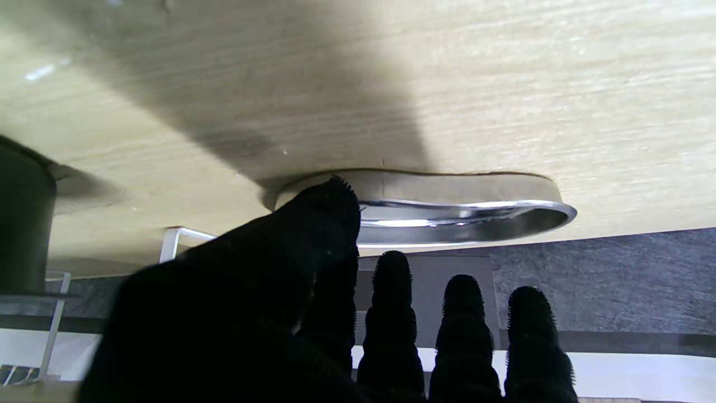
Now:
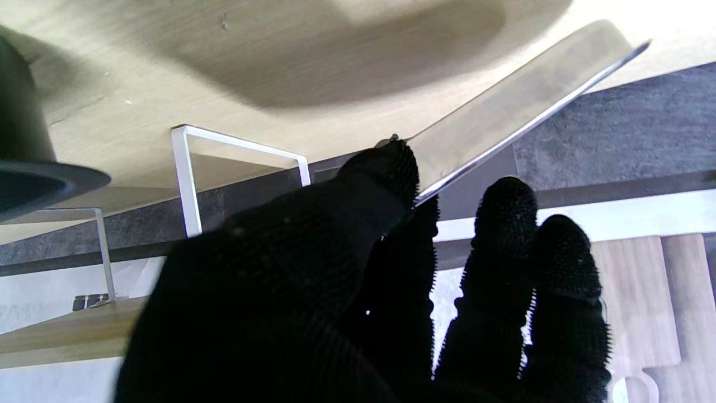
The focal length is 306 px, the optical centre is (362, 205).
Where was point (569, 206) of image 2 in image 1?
hidden
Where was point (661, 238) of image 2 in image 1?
[641, 401]
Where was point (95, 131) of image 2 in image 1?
[94, 222]
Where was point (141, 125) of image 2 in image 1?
[141, 222]
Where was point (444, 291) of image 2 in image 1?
out of view
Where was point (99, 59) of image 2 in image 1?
[121, 183]
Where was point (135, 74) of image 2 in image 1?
[150, 194]
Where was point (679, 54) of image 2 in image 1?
[644, 224]
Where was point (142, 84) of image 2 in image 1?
[153, 200]
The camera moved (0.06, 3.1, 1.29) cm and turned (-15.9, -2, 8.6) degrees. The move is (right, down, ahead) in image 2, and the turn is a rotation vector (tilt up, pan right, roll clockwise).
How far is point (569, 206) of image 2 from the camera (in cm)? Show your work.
Same point in image 1: hidden, so can't triangulate
Estimated depth ~ 37.2 cm
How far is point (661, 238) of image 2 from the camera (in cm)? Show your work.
Same point in image 1: (641, 401)
Lens distortion: too large to triangulate
Estimated depth ~ 34.4 cm
